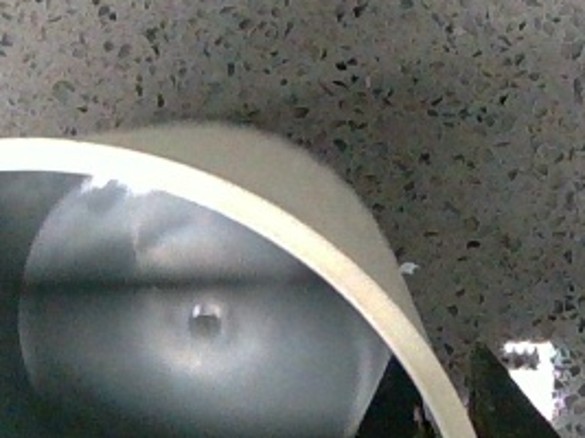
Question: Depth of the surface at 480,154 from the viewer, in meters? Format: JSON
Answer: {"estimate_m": 0.168}

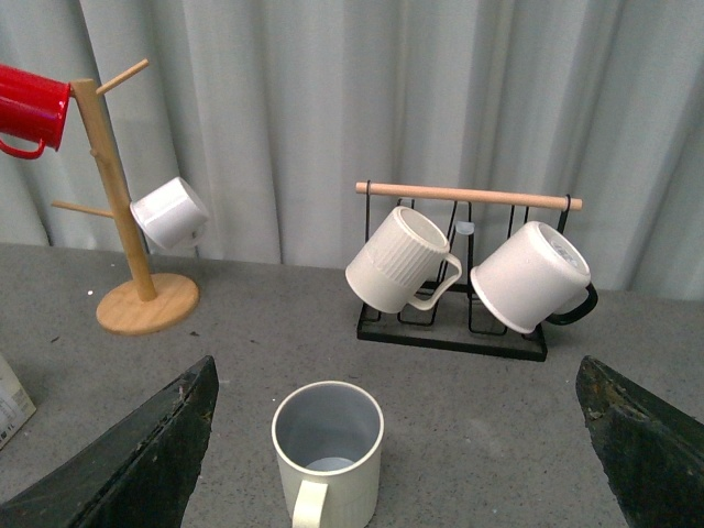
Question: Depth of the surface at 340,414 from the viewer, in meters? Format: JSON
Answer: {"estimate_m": 0.369}

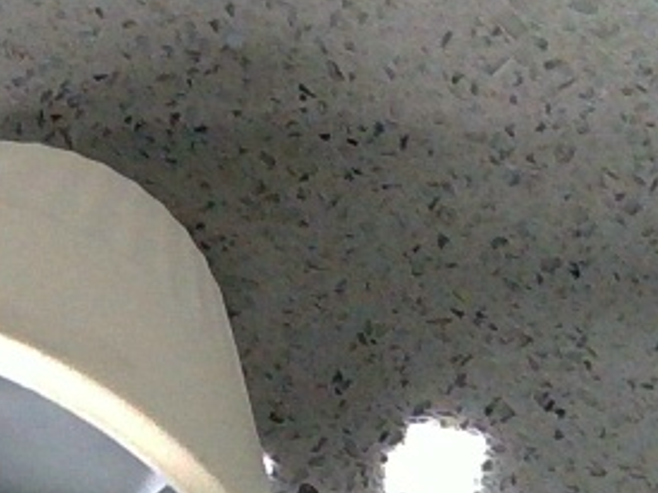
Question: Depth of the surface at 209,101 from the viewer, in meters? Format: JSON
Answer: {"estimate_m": 0.171}

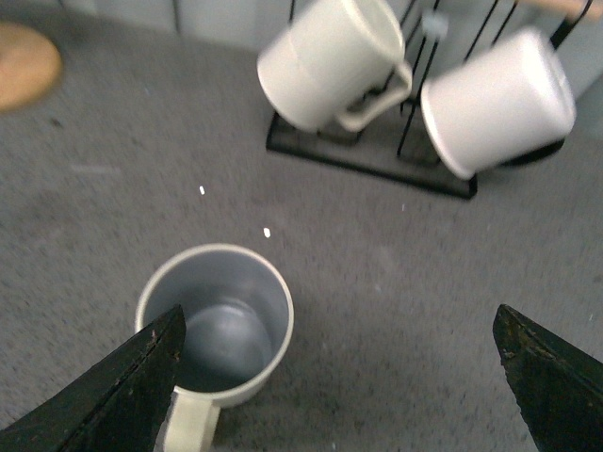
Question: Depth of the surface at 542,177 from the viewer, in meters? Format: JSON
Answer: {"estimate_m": 0.433}

